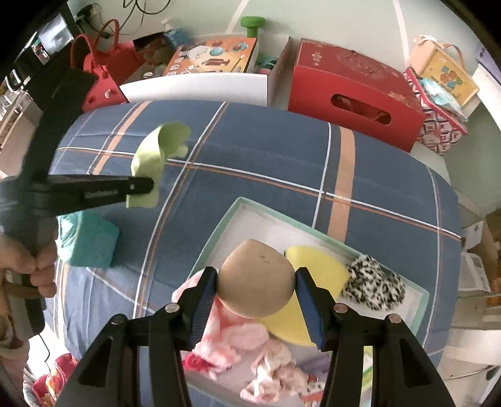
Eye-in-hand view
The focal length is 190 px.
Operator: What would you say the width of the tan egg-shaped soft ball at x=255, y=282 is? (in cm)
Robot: 5 cm
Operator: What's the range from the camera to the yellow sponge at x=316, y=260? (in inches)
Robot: 7 in
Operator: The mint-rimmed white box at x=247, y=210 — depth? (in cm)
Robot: 23 cm
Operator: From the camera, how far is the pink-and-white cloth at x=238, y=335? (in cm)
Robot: 15 cm
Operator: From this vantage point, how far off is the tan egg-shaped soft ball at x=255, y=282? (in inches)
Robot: 4 in
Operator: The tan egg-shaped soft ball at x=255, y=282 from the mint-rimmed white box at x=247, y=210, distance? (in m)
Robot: 0.14 m
